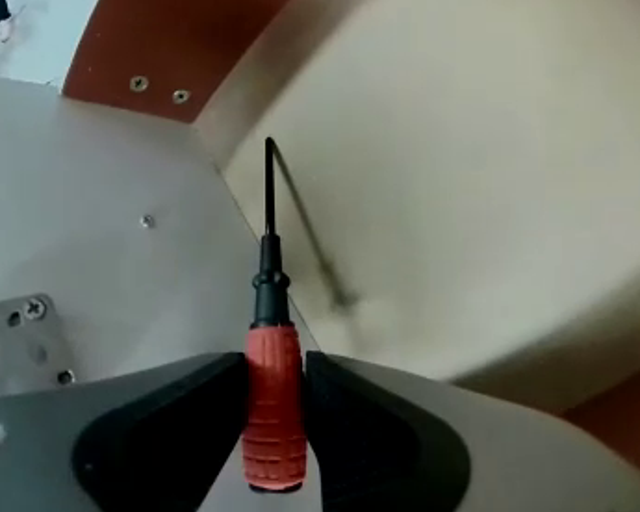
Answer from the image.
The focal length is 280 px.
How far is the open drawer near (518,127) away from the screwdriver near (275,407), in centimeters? 15.9 cm
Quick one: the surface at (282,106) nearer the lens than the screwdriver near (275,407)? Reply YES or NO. NO
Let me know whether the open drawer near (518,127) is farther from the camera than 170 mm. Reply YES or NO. NO
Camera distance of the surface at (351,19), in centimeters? 12.9 cm
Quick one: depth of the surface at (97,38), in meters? 0.094 m
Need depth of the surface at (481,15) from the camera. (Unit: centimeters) 10.4 cm
